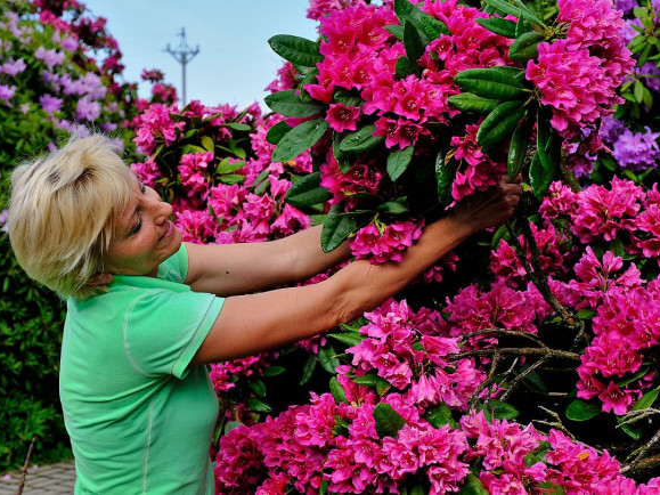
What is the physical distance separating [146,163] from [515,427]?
7.06 feet

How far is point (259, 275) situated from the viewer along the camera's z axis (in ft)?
7.59

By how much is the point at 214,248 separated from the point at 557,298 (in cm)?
113

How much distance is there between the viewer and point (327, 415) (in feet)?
5.67

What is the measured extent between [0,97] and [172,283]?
407 cm

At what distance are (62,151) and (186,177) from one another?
1260mm

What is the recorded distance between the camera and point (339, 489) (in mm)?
1626

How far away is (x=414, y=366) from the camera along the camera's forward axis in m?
1.70

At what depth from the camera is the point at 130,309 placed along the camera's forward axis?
177 cm

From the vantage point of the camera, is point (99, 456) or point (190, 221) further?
point (190, 221)

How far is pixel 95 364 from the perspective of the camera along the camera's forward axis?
1.81 metres

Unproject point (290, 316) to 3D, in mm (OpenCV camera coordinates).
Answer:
(-95, 164, 1775)

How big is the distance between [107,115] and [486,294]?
5.10 m

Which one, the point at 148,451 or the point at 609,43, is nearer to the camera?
the point at 609,43

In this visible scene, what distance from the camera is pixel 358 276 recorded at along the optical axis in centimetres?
182

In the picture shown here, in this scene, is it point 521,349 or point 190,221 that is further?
point 190,221

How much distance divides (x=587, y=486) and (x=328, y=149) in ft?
3.24

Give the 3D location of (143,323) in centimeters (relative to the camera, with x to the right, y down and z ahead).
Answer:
(-44, 18, 175)

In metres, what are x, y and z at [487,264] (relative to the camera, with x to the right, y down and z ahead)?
(0.55, 0.06, 2.61)

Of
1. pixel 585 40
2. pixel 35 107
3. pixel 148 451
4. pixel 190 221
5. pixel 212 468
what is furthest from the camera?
pixel 35 107

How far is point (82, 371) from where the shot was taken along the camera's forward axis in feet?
6.11

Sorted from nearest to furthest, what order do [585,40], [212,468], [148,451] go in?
[585,40]
[148,451]
[212,468]

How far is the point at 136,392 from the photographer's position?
1.84m
